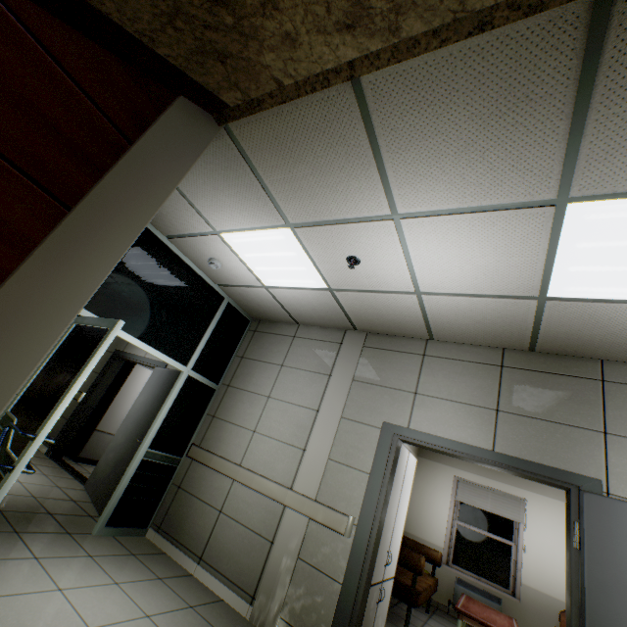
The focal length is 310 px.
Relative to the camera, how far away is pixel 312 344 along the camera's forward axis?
15.1 feet

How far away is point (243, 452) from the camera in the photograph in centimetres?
412

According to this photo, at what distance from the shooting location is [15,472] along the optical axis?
2.18m

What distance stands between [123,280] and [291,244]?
6.68 feet

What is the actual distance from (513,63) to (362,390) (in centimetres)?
325

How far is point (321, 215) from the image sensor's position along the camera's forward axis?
264 cm

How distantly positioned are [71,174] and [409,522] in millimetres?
8434

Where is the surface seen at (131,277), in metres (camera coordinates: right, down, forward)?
(-2.13, -0.42, 3.68)

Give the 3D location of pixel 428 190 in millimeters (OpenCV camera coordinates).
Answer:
(770, -822, 2096)

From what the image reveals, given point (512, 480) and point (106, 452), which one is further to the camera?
point (512, 480)

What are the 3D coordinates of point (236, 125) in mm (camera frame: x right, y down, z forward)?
(-535, -1306, 2182)

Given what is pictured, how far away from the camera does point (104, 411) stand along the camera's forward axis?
6527 mm

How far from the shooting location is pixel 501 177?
1855mm

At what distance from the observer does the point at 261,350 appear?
16.3 feet

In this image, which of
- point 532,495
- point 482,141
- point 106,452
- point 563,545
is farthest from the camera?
point 532,495

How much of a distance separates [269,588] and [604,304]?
13.0 feet

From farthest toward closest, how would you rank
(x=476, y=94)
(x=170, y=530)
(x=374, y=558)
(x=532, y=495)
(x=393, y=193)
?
(x=532, y=495) > (x=170, y=530) > (x=374, y=558) > (x=393, y=193) > (x=476, y=94)

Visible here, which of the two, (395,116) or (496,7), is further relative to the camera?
(395,116)

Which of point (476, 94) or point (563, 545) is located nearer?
point (476, 94)

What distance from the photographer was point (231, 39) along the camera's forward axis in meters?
1.45

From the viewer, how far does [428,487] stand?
7281 millimetres

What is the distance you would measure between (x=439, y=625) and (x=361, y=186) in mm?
6946

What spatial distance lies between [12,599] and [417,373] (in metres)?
3.87
